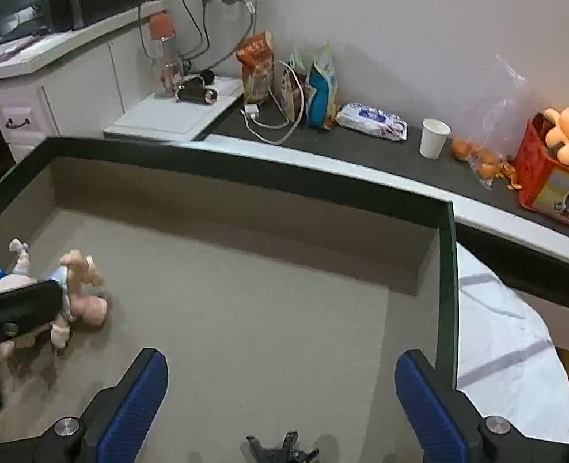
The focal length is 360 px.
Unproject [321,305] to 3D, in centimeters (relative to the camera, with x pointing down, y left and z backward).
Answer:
(4.0, -2.1, -19.2)

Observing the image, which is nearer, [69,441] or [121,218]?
[69,441]

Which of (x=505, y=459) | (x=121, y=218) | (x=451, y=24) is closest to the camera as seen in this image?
(x=505, y=459)

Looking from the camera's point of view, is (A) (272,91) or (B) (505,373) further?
(A) (272,91)

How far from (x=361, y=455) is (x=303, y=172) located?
0.147m

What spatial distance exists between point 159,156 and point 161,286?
0.080m

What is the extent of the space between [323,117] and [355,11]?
319 millimetres

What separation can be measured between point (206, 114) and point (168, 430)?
883 mm

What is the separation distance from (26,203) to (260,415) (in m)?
0.220

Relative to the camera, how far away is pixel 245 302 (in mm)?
192

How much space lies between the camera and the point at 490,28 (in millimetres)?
693

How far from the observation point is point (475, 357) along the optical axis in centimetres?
16.9

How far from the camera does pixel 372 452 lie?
13.5cm

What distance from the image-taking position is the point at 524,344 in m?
0.173

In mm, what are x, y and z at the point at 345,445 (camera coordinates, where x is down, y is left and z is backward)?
(97, -28, -139)

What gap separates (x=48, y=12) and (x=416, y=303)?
1099 millimetres

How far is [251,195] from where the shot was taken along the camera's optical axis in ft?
0.680

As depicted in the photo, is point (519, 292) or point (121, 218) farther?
point (519, 292)

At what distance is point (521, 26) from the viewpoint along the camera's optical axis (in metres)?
0.647

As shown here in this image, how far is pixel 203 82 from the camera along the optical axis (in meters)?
1.007

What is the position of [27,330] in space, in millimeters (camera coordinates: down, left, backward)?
(36, 101, -108)

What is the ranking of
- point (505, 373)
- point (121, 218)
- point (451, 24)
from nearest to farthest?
point (505, 373), point (121, 218), point (451, 24)

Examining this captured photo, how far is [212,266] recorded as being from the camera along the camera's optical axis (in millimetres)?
209
